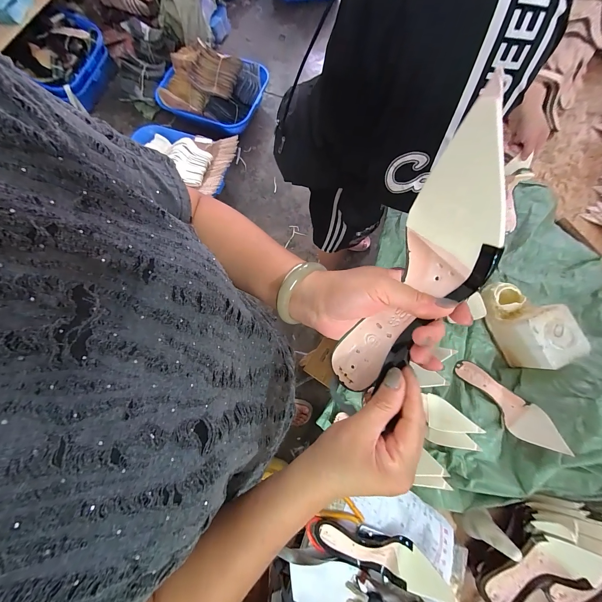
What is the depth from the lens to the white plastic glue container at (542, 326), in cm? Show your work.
Edge pixels: (487, 329), (582, 329)
Actual span parallel to the image plane ≈ 22.0 cm
Span in pixels = 582 − 487 = 95 px
Focal length ≈ 270 px
Depth = focal length × actual span ÷ span in pixels = 270 × 22.0 ÷ 95 = 62.5 cm
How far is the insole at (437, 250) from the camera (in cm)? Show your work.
Edge pixels: (501, 72), (337, 377)
Actual span parallel to the image plane ≈ 29.2 cm
Span in pixels = √((501 − 337)² + (377 − 72)²) = 346 px
Depth = focal length × actual span ÷ span in pixels = 270 × 29.2 ÷ 346 = 22.8 cm
